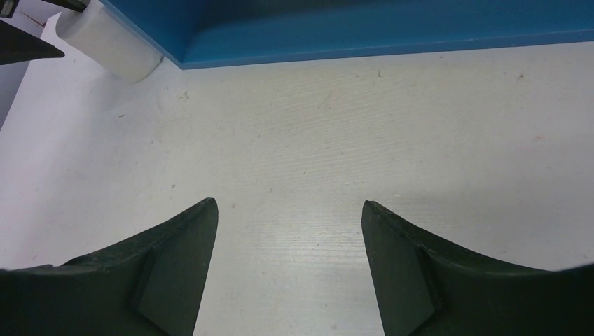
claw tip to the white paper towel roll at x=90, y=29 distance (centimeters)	39.9
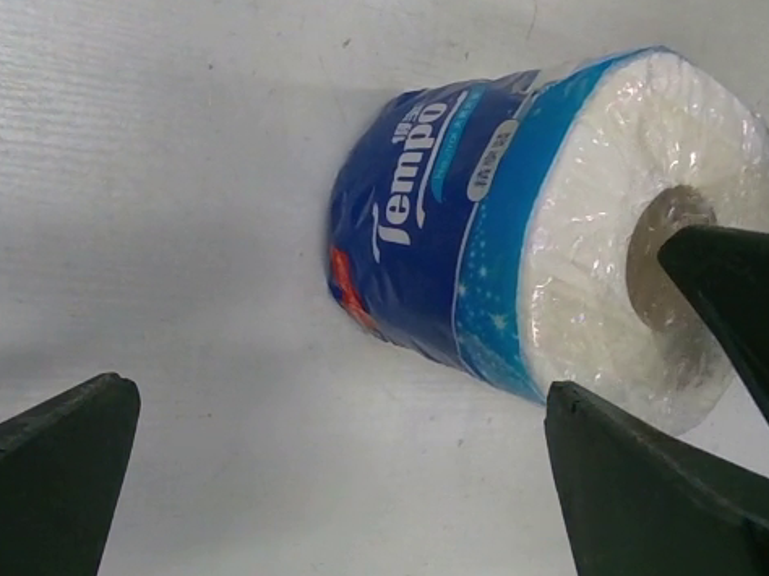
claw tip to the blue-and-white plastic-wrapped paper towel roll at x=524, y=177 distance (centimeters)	7.3
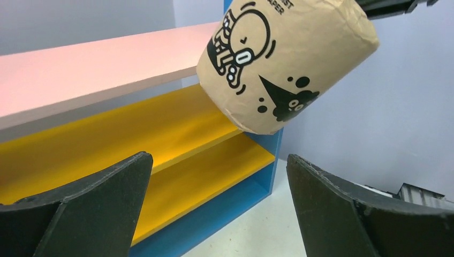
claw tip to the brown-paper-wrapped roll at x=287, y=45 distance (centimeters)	8.4
